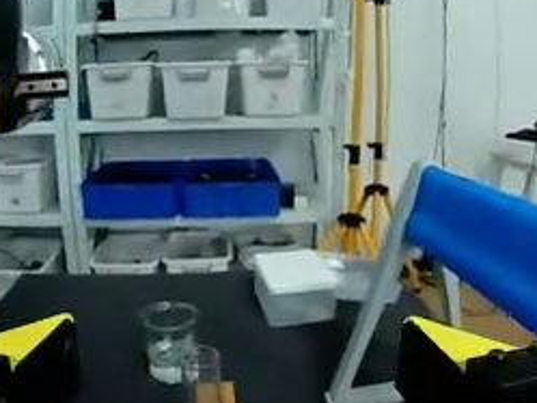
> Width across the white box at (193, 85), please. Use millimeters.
251 mm
